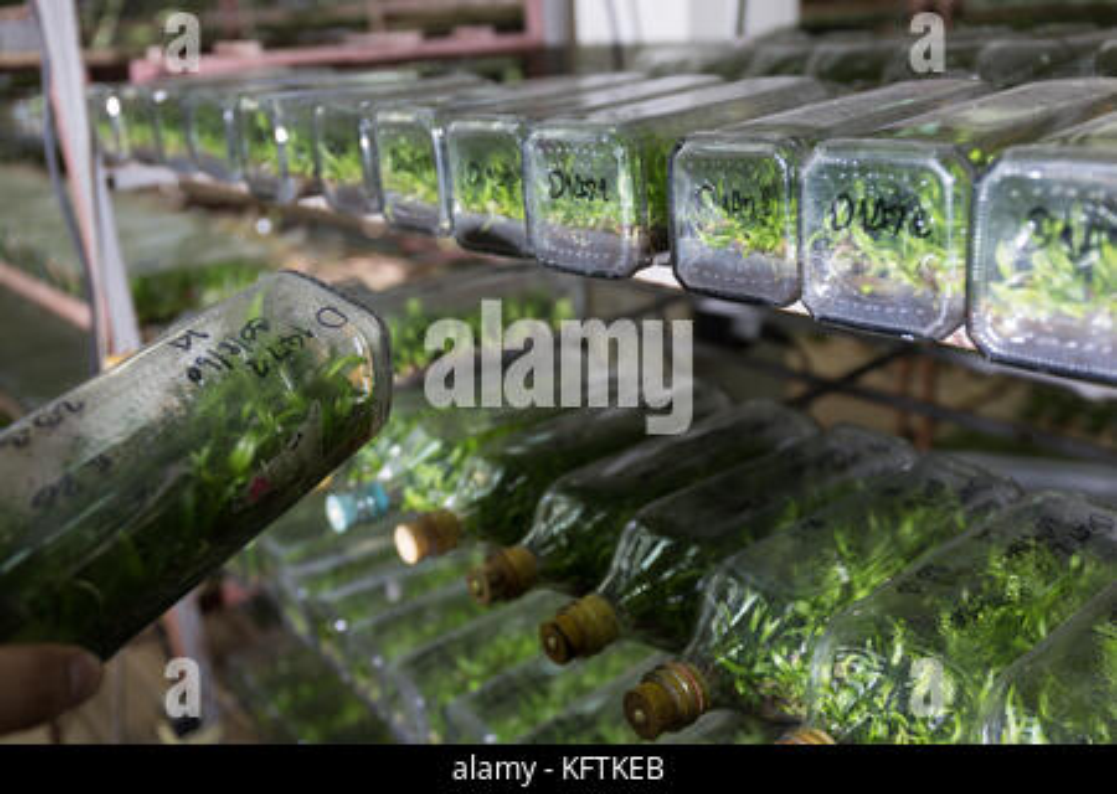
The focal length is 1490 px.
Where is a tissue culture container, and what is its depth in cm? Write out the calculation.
Position in the image: (768, 189)
Endpoints: (676, 266), (971, 80)
Size in the image = √((971 - 676)² + (266 - 80)²) = 349 px
Real size ≈ 13.7 cm
Distance = focal length · real size / size in the image = 1490 · 13.7 / 349 = 58.5 cm
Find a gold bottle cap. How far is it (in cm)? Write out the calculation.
Position in the image: (666, 700)
Endpoints: (629, 723), (701, 678)
Size in the image = √((701 - 629)² + (723 - 678)²) = 85 px
Real size ≈ 3.5 cm
Distance = focal length · real size / size in the image = 1490 · 3.5 / 85 = 61.4 cm
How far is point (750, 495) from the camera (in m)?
0.77
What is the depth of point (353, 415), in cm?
61.0
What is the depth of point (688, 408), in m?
0.89
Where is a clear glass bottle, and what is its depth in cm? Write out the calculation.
Position in the image: (805, 591)
Endpoints: (636, 725), (969, 467)
Size in the image = √((969 - 636)² + (725 - 467)²) = 421 px
Real size ≈ 19.2 cm
Distance = focal length · real size / size in the image = 1490 · 19.2 / 421 = 68.0 cm
